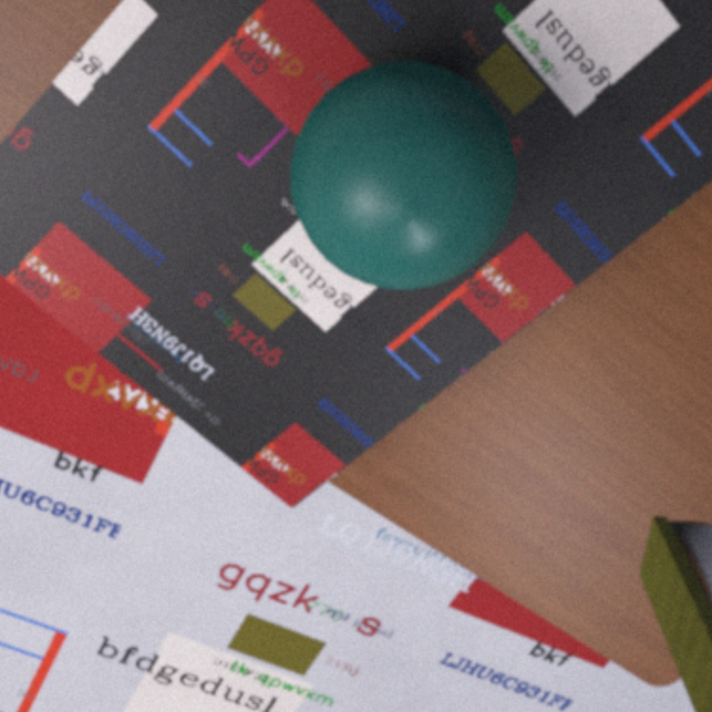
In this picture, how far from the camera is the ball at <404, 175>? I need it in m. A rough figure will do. That's 0.17 m.
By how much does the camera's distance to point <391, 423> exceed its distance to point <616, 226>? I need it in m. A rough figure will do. It's 0.04 m deeper.
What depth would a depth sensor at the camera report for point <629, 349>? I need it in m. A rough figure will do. Around 0.29 m.
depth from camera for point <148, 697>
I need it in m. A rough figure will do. Estimated at 0.38 m.
